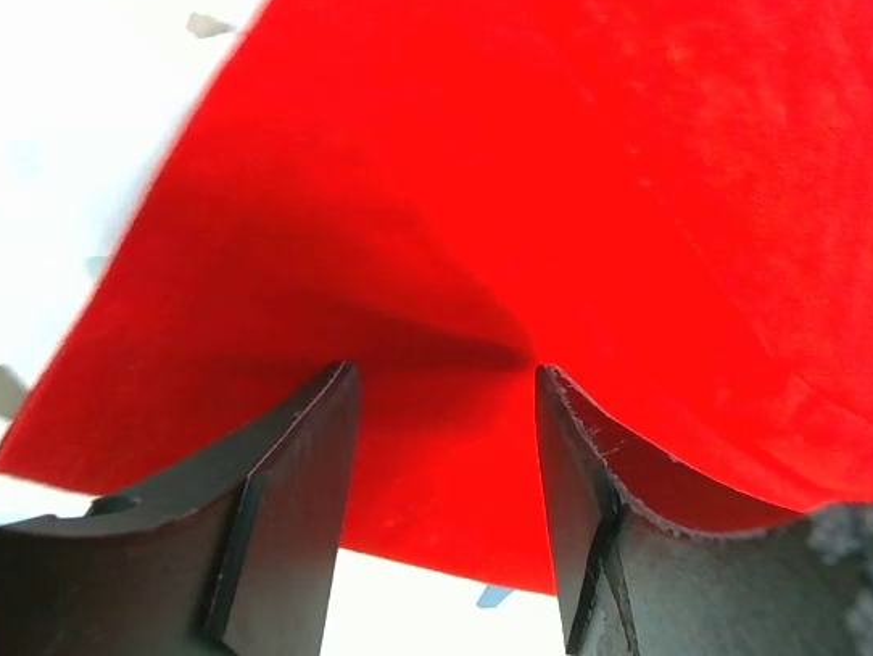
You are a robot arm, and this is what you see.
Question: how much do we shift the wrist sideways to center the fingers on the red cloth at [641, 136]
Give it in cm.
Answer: right by 5.2 centimetres

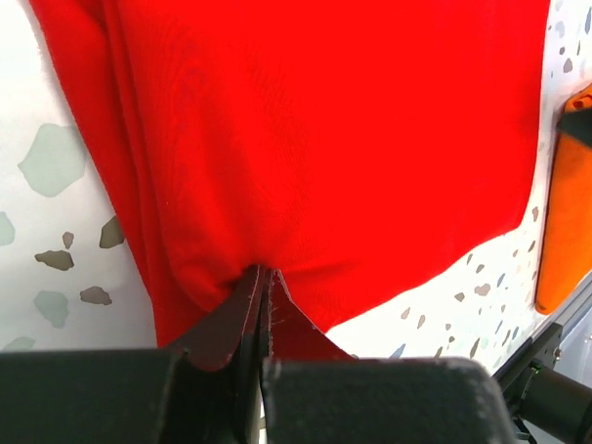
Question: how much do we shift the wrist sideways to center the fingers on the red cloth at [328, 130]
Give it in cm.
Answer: right by 2.6 centimetres

